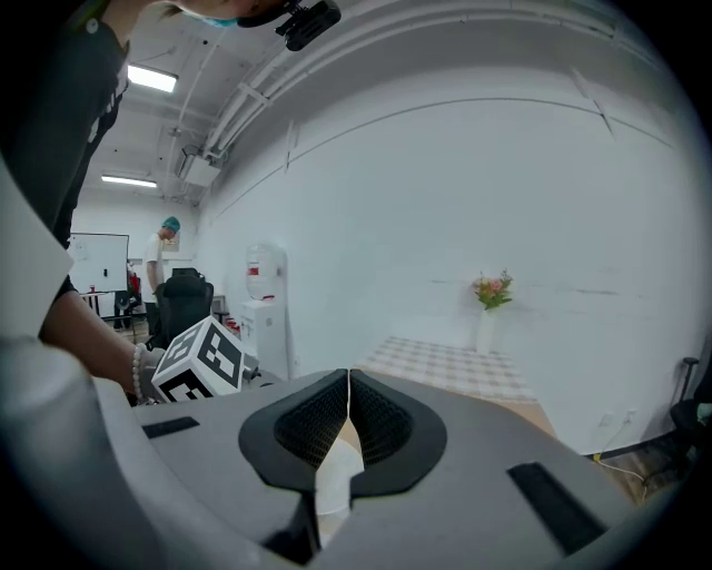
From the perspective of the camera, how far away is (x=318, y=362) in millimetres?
1145

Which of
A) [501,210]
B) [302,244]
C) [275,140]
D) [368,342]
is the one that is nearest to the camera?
[501,210]

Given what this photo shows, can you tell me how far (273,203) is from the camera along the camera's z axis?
139.0 cm

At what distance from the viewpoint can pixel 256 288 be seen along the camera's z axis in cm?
117.8

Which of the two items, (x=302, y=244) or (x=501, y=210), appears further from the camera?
(x=302, y=244)

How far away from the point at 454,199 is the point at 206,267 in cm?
385.3

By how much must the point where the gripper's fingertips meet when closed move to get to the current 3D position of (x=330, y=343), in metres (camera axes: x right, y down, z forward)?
(-0.160, 0.350, 0.975)

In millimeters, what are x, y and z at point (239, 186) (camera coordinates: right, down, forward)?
(-1570, -1309, 1825)

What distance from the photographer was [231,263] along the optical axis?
187.7 centimetres

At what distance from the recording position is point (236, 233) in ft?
5.93

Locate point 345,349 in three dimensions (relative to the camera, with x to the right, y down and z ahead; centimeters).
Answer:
(-6.6, 41.7, 102.3)

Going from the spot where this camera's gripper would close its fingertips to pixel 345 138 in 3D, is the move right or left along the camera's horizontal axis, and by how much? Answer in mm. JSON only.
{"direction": "left", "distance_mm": 67}

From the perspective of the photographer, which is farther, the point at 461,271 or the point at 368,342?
the point at 368,342

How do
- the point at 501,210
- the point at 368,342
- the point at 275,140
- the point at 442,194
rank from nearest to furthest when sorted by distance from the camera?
the point at 501,210 < the point at 442,194 < the point at 368,342 < the point at 275,140

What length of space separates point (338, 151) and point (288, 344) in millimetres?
1540

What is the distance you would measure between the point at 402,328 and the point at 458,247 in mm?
484

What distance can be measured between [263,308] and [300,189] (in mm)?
963

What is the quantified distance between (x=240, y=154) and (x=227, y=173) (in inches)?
19.25

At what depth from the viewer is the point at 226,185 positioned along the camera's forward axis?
6.954 feet

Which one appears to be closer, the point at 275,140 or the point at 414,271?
the point at 414,271

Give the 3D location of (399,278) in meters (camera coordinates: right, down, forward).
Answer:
(0.225, -0.022, 0.840)

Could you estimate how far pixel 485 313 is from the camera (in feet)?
1.93

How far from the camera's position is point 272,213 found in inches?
54.94

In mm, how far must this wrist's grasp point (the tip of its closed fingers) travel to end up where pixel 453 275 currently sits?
759

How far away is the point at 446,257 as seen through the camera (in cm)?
72.2

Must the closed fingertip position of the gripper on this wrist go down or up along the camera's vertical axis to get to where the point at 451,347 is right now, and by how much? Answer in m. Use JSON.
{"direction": "down", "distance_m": 0.247}

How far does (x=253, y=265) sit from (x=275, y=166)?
1.07 meters
